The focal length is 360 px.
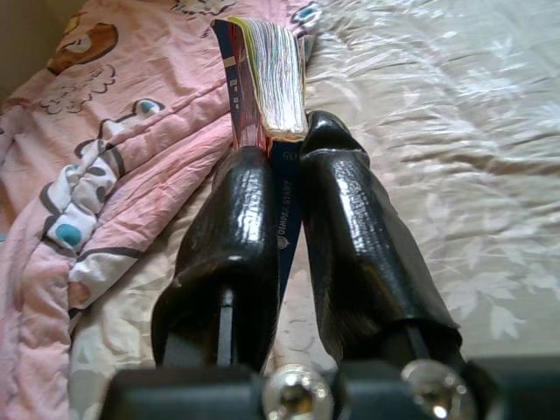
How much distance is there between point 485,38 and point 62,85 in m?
0.816

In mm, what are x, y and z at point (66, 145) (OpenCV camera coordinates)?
(-346, -100, 574)

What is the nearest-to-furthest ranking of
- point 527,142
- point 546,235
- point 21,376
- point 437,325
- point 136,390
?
point 136,390
point 437,325
point 21,376
point 546,235
point 527,142

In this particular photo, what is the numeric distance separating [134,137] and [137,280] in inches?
8.66

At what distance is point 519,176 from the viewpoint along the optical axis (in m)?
0.420

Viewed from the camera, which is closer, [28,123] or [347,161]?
[347,161]

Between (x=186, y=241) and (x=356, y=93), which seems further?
(x=356, y=93)

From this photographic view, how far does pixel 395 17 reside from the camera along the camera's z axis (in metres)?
0.695

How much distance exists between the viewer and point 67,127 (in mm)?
613

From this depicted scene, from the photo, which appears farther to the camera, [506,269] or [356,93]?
[356,93]

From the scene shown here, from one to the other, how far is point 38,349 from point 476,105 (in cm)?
61.7

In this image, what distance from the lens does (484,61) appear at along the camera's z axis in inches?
22.22

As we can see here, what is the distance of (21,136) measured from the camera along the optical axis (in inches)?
24.30

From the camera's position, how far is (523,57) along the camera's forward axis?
1.808ft

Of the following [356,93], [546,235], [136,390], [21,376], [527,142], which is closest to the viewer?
[136,390]

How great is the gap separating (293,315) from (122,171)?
0.321 m

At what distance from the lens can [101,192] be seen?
1.521ft

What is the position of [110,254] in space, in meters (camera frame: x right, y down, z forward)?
(-0.193, 0.055, 0.408)

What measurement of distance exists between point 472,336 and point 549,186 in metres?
0.214

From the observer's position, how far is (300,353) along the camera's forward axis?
1.094 ft

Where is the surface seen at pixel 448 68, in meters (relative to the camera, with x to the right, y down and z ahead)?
(0.283, -0.227, 0.570)

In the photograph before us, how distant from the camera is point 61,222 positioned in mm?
402

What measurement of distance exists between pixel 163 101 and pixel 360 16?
1.460 feet
